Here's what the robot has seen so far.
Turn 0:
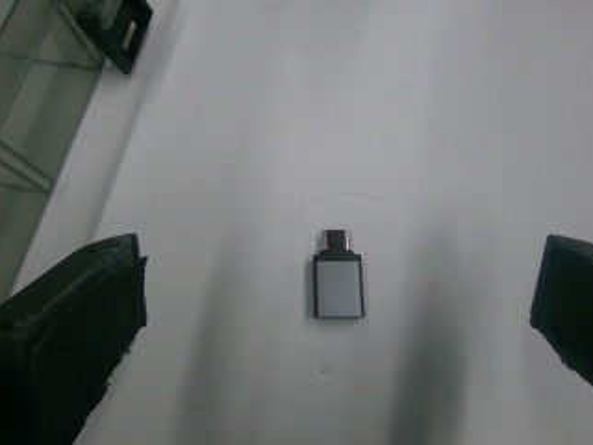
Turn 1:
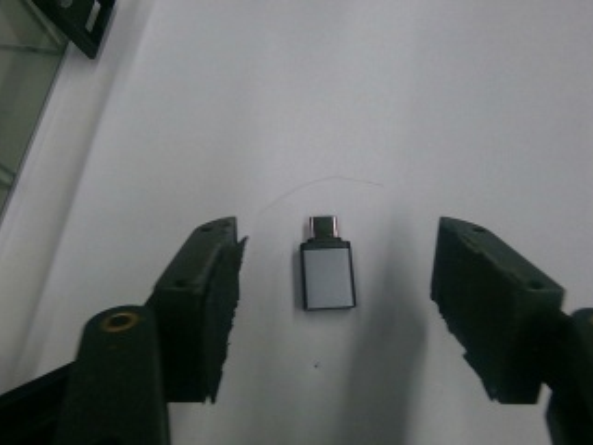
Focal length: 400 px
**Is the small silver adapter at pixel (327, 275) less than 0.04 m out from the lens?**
No.

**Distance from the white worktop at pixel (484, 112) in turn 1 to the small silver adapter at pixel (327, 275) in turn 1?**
Approximately 0.079 m.

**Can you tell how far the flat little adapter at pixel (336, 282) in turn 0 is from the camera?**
Approximately 0.117 m.

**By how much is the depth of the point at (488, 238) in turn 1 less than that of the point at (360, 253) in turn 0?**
0.044 m.

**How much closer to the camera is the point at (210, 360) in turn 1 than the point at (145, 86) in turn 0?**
0.074 m.

